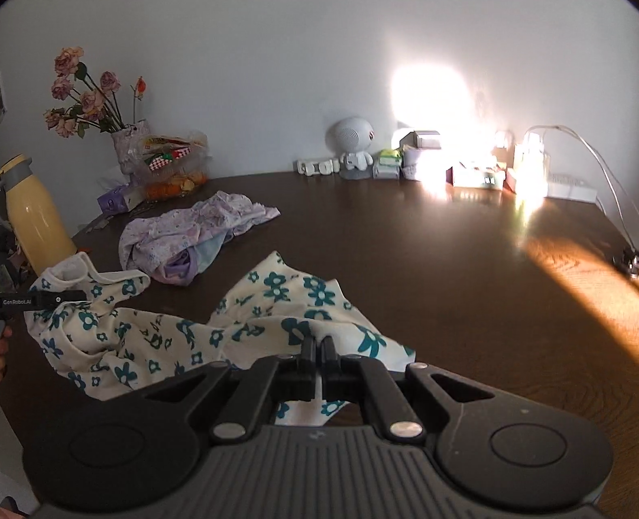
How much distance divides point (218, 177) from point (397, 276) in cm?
65.3

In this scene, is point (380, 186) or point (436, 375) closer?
point (436, 375)

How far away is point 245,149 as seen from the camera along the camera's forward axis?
75.1 cm

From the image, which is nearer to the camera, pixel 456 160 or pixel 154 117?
pixel 456 160

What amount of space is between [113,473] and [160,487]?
0.41 inches

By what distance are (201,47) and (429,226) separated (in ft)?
2.319

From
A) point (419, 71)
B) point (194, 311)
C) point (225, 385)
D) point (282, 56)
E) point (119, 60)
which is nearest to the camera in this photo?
point (225, 385)

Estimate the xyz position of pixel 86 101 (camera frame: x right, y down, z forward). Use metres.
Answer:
(-0.632, -0.439, 0.550)

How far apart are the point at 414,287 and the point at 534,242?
0.731 feet

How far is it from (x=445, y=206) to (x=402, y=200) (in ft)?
0.262

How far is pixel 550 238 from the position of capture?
1.217ft

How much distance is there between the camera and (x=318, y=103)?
2.077 feet

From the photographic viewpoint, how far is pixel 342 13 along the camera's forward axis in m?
0.485

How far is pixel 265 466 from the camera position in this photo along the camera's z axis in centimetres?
4.4

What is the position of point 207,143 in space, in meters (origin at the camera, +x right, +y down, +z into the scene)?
(-0.284, -0.296, 0.695)

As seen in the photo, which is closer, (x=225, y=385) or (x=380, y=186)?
(x=225, y=385)

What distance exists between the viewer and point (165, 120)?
0.748 meters

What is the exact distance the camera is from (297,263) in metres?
0.411

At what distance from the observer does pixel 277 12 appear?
0.511 meters

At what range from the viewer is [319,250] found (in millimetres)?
429

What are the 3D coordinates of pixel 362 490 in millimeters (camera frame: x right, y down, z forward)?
(7, 37, 38)

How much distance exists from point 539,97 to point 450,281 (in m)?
0.504

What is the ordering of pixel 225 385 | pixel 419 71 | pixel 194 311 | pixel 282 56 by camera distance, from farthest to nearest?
1. pixel 282 56
2. pixel 419 71
3. pixel 194 311
4. pixel 225 385
